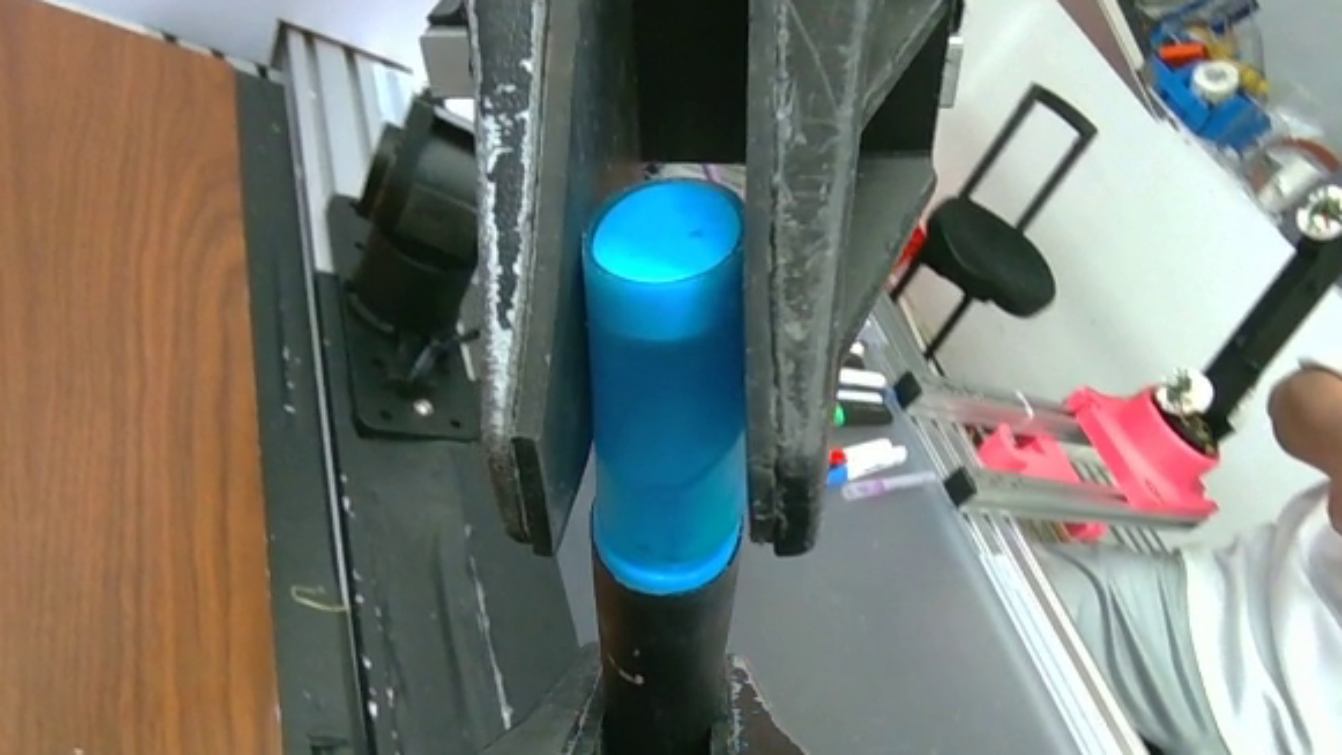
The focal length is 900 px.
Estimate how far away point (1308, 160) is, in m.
2.21
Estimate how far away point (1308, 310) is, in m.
0.87
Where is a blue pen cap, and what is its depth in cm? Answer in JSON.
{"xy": [661, 257], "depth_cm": 7.4}
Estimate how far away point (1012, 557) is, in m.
0.78
